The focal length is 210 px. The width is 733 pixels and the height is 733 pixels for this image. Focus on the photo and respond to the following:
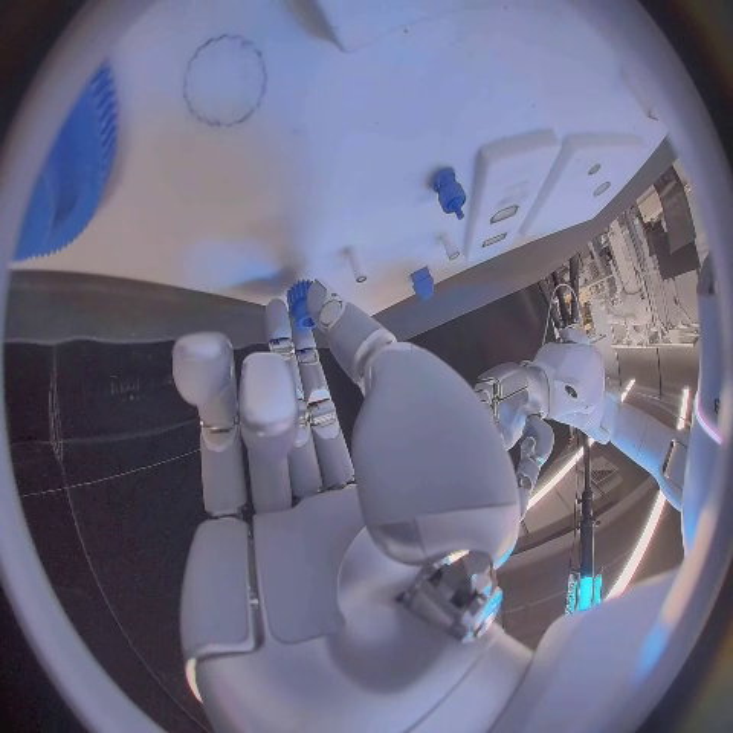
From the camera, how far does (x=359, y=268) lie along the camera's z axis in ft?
0.41

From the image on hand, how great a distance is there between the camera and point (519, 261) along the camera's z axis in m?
0.25

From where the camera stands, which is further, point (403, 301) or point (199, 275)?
point (403, 301)

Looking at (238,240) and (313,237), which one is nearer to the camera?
(238,240)

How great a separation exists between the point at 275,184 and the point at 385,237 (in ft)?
0.26

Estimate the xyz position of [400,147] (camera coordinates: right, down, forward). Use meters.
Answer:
(0.017, -0.072, 0.066)

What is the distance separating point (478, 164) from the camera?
7.7cm

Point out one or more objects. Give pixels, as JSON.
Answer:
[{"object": "small blue gear", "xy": [298, 298]}]

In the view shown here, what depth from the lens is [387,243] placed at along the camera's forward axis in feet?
0.43

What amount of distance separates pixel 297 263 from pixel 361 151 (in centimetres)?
6.8

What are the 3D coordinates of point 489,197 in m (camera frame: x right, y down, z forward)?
(0.080, -0.083, 0.096)

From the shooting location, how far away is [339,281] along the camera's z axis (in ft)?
0.53

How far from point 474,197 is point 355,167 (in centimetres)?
8.2

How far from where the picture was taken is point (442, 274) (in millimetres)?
218

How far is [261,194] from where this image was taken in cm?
6.6

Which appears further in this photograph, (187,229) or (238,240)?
(238,240)

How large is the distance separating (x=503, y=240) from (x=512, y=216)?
0.140ft

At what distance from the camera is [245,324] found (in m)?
0.17
